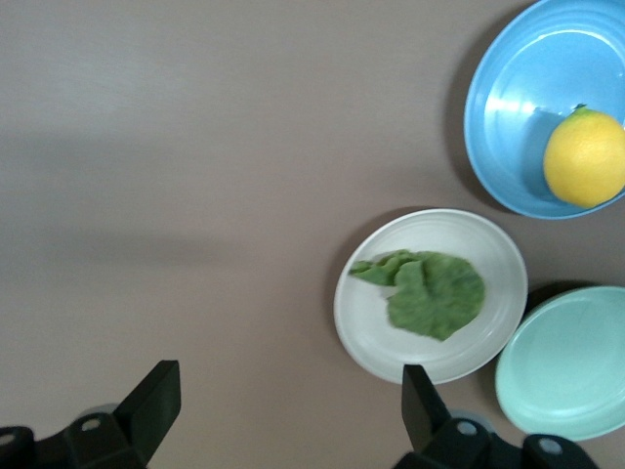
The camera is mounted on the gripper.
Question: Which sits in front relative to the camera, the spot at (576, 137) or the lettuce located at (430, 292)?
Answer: The spot at (576, 137)

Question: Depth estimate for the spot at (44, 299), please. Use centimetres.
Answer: Approximately 39.9 centimetres

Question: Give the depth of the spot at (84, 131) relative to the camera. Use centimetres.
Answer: Approximately 35.1 centimetres

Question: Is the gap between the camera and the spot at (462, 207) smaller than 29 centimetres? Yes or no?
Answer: No

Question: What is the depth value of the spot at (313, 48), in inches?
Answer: Approximately 13.3 inches

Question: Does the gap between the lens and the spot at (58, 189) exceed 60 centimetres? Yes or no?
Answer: No

